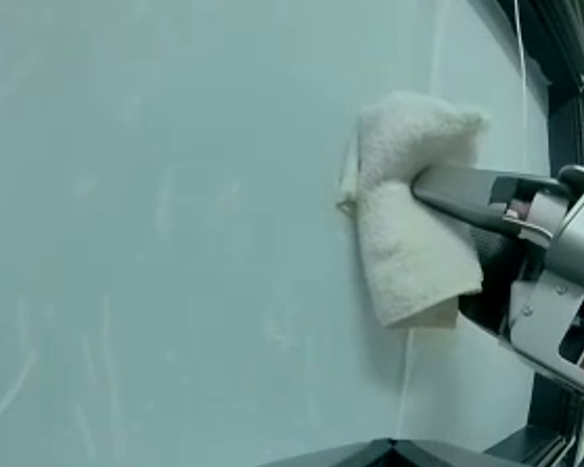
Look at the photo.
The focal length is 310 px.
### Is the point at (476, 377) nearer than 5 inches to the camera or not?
Nope.

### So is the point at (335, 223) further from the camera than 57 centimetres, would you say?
Nope.

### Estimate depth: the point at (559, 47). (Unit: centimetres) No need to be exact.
Around 45 centimetres.

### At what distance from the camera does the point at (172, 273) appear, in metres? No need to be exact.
Around 0.17 metres.

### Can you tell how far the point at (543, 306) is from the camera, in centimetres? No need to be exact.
Around 13 centimetres.

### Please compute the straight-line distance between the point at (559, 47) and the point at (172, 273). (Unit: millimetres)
Around 746 millimetres.

